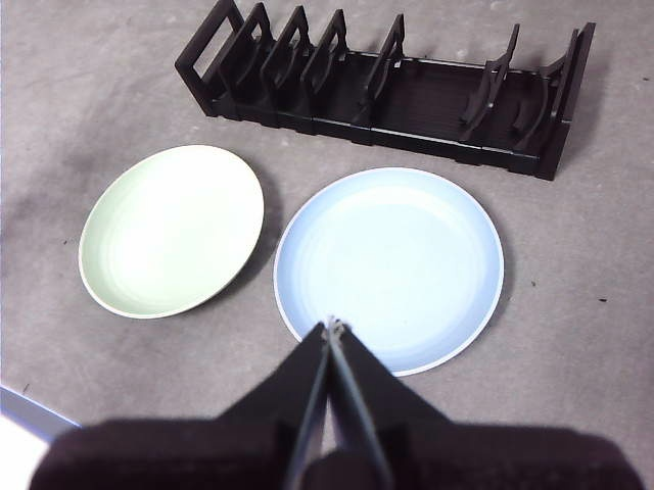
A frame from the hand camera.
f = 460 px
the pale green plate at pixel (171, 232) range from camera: 19 inches
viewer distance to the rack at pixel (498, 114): 18 inches
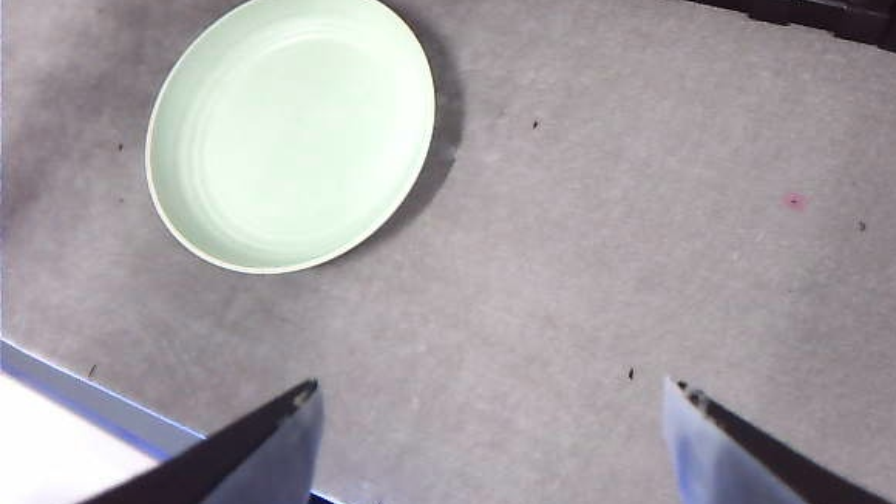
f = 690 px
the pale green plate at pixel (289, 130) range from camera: 19 inches
